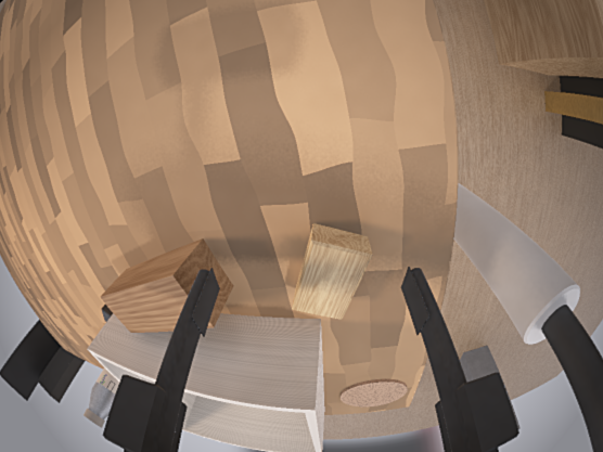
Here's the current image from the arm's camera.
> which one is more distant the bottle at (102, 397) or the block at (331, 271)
It's the bottle.
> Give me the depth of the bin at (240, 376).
Looks like 13.2 centimeters.
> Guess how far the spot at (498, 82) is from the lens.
It's 68.2 centimeters away.
